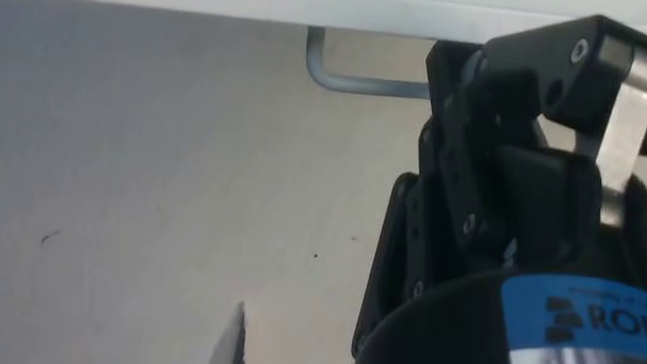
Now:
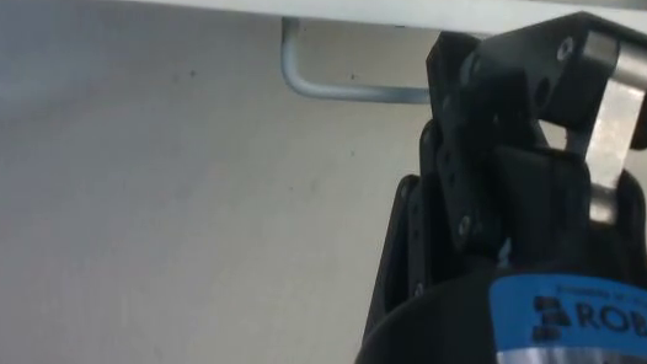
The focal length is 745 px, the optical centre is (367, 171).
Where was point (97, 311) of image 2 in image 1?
[99, 166]
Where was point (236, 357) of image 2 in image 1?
[240, 226]
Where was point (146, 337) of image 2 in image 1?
[149, 198]
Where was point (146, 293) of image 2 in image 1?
[151, 151]
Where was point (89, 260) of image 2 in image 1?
[92, 110]
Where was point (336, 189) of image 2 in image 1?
[354, 59]
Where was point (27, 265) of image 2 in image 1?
[27, 109]
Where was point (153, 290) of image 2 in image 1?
[157, 149]
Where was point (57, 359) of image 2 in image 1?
[55, 212]
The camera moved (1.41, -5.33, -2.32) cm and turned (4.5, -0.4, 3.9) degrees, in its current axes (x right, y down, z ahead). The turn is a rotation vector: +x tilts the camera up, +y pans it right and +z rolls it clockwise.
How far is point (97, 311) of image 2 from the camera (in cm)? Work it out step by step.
Same point in image 1: (99, 166)
Lens distortion: small
Without the rotation = (99, 166) rotated by (-4.5, 0.4, -3.9) degrees = (106, 243)
Disparity in y = 243 - 311 = -68 px
Pixels from centre = 243 - 171 = 72 px
Depth = (focal length × move down - pixels from centre × move ahead) / disparity = (745 × (-5.33) - 72 × (-2.32)) / (-68) = (-3970.85 - (-167.04)) / (-68) = -3803.81 / (-68) = 55.9 cm
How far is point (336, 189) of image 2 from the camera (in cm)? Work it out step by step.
Same point in image 1: (354, 59)
Lens distortion: small
Without the rotation = (354, 59) rotated by (-4.5, 0.4, -3.9) degrees = (354, 119)
Disparity in y = 119 - 189 = -70 px
Pixels from centre = 119 - 171 = -52 px
Depth = (focal length × move down - pixels from centre × move ahead) / disparity = (745 × (-5.33) - (-52) × (-2.32)) / (-70) = (-3970.85 - 120.64) / (-70) = -4091.49 / (-70) = 58.4 cm
